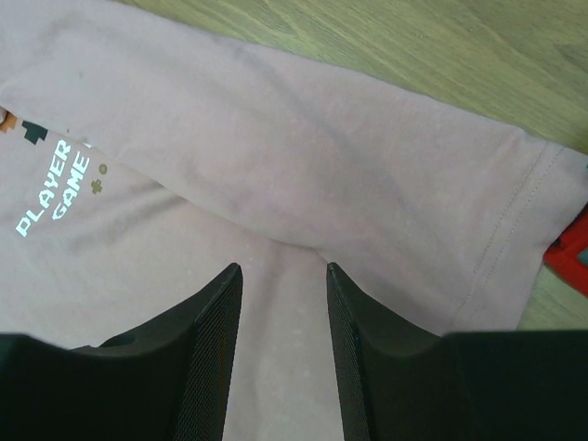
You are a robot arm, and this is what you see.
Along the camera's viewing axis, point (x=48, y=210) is 10.8 inches out.
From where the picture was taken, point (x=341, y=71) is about 7.7 inches away.
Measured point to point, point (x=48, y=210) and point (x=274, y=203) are 7.3 inches apart.
